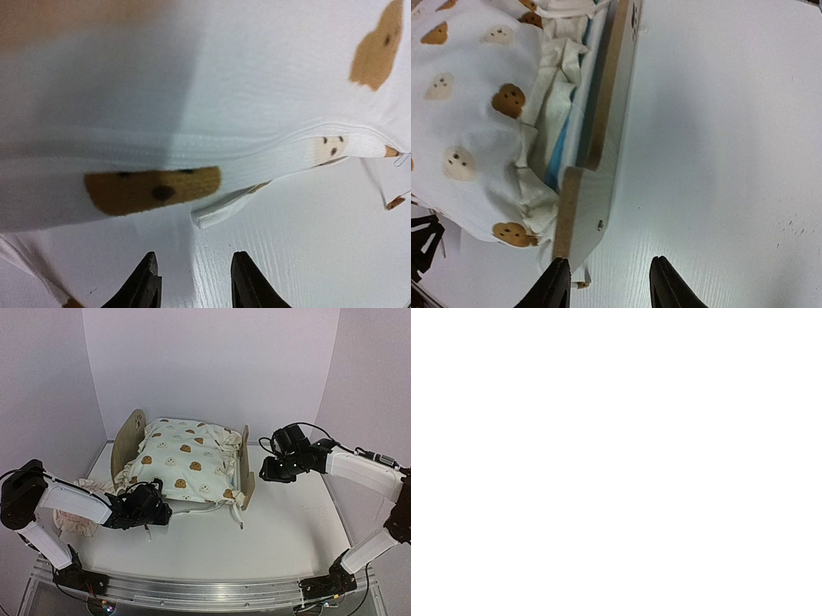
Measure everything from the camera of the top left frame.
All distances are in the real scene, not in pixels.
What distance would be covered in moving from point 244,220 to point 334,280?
12.2 cm

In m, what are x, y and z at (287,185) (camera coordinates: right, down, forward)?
(0.076, 0.030, 0.175)

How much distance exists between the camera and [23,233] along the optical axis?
4.38 inches

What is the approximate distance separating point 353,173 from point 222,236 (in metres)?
0.17

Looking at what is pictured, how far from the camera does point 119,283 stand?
12.0 centimetres

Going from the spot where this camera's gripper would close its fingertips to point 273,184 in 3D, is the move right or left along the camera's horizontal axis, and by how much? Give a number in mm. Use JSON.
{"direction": "right", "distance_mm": 62}

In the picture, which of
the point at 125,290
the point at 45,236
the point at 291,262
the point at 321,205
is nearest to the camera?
the point at 125,290

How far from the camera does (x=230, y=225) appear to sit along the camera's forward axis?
6.02 inches

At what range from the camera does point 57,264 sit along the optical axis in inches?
4.42

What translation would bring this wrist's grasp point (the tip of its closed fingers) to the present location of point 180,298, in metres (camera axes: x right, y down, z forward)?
(-0.013, 0.049, 0.034)

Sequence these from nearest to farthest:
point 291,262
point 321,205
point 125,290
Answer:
point 125,290, point 291,262, point 321,205

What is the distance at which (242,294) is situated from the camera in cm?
7.7

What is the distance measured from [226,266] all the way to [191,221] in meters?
0.04

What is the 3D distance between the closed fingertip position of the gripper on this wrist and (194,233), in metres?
0.05

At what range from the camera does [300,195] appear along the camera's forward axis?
0.577ft

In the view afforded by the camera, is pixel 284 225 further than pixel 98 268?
Yes

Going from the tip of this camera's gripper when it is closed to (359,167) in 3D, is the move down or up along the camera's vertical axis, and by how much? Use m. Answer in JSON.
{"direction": "up", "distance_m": 0.033}

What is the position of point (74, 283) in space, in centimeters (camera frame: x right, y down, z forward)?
(-8.4, 9.0, 11.1)

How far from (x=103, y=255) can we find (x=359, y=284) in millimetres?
255

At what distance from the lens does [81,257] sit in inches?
4.70

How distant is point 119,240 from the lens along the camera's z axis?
0.425ft

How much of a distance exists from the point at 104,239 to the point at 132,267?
26 mm

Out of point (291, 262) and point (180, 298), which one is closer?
point (180, 298)

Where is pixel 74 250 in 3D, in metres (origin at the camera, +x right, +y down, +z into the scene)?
(-0.084, 0.067, 0.119)

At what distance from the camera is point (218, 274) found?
13.9 centimetres

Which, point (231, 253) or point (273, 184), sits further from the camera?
point (273, 184)
